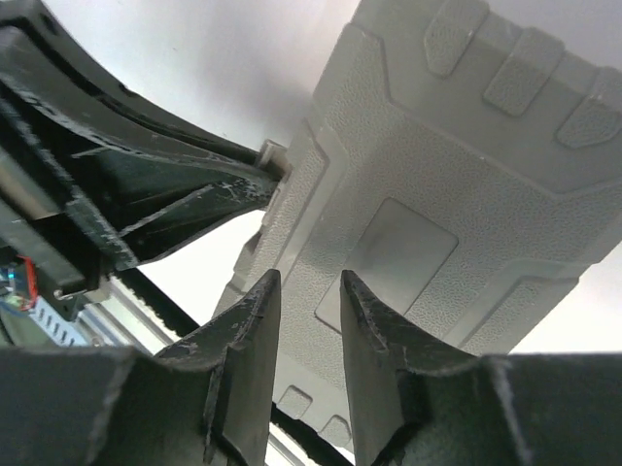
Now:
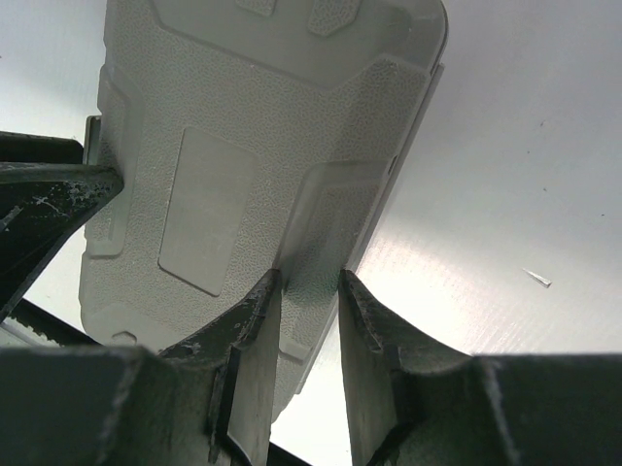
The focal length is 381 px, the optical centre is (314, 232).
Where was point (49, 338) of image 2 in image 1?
[146, 304]
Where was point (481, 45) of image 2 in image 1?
out of view
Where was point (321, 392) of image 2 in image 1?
hidden
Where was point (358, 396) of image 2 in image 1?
on the gripper
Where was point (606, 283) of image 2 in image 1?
out of view
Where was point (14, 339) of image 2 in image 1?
[113, 297]
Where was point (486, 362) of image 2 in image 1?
on the gripper
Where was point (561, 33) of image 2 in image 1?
out of view
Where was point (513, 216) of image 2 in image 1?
out of view
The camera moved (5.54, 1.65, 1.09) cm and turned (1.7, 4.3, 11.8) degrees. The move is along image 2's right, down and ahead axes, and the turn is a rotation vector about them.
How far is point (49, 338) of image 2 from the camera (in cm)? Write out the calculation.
Same point in image 1: (146, 304)
Lens distortion: small
Without the rotation = (146, 304) rotated by (-1.7, -4.3, -11.8) degrees = (130, 356)
Disparity in x = 130 - 49 = 81 px
Pixels from centre = 130 - 314 = -184 px
Depth = (focal length * move right - pixels from centre * move ahead) / disparity = (381 * 5.54 - (-184) * 1.09) / 81 = (2110.74 - (-200.56)) / 81 = 2311.3 / 81 = 28.5 cm
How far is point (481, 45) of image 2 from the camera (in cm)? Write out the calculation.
Same point in image 1: out of view, so can't triangulate
Depth by eye ~ 14.5 cm
